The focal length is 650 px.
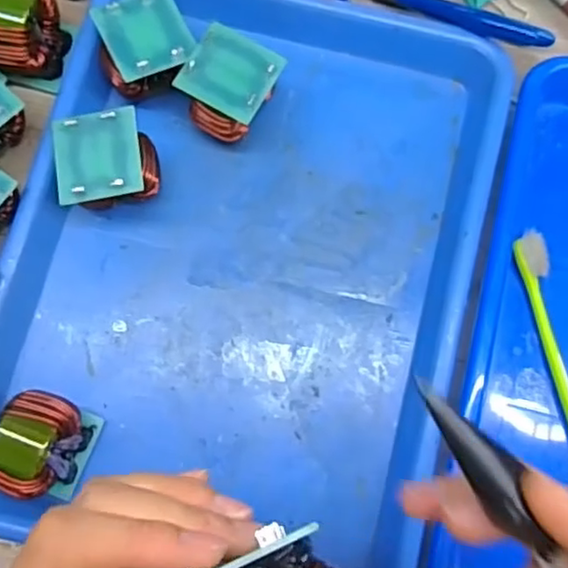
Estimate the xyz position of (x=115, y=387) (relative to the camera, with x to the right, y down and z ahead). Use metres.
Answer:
(-0.092, 0.057, 0.355)

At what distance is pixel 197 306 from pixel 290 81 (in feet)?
0.487

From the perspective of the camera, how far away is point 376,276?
373 millimetres

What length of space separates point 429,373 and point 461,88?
0.591 ft

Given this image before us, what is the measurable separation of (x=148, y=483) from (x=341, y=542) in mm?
178

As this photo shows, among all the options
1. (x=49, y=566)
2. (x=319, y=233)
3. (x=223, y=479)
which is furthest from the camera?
(x=319, y=233)

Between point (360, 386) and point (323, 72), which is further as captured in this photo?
point (323, 72)

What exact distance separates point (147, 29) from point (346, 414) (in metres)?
0.236

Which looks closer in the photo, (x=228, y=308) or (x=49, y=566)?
(x=49, y=566)

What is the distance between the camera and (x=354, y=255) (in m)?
0.376

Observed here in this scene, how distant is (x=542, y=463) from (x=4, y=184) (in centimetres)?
32.7

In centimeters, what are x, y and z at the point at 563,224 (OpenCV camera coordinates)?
(16.9, -3.6, 39.0)

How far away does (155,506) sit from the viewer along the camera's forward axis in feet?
0.568

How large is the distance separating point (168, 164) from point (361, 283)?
132 mm

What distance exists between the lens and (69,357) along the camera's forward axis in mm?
356

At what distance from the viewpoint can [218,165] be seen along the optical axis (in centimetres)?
38.5

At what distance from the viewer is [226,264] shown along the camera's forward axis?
1.221 feet

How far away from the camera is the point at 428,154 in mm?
389

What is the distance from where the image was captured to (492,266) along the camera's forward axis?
1.161ft

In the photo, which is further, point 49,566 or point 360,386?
point 360,386

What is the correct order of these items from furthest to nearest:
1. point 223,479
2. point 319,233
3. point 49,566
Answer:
point 319,233 > point 223,479 > point 49,566

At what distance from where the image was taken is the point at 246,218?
37.9 centimetres

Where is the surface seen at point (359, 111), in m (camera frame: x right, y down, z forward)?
(0.046, -0.103, 0.392)
